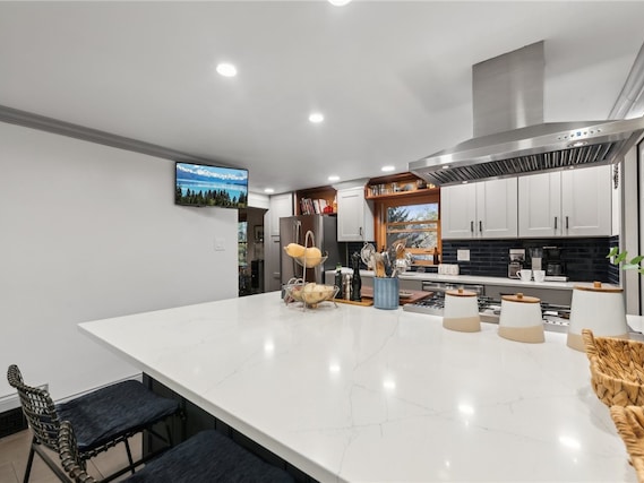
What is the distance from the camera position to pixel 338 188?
193 inches

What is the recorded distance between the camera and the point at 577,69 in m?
1.84

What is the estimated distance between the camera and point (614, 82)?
199 cm

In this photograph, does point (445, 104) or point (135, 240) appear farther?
point (135, 240)

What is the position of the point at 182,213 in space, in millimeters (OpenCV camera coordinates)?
(-1480, -301, 3285)

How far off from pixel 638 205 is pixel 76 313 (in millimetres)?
4369

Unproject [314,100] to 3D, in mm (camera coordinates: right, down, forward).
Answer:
(-59, -963, 2154)

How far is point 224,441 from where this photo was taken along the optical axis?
0.98 metres

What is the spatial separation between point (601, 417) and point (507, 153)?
1.21 m

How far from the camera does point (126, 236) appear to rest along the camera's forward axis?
2.82 m

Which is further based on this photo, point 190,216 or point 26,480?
point 190,216

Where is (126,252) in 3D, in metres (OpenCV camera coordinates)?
(-1.80, 0.10, 2.81)

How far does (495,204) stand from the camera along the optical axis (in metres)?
3.66

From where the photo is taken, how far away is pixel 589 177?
3165mm

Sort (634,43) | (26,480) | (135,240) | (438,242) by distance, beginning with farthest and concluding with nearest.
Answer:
(438,242) → (135,240) → (634,43) → (26,480)

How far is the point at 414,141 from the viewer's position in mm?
3047

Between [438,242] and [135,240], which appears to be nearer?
[135,240]

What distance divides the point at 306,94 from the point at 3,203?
7.45 feet

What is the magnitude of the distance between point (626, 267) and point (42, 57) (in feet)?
8.39

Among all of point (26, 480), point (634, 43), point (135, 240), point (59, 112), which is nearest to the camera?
point (26, 480)

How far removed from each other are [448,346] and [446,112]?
188 centimetres

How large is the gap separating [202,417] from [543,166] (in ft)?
7.15

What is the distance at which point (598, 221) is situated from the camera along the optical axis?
314 cm
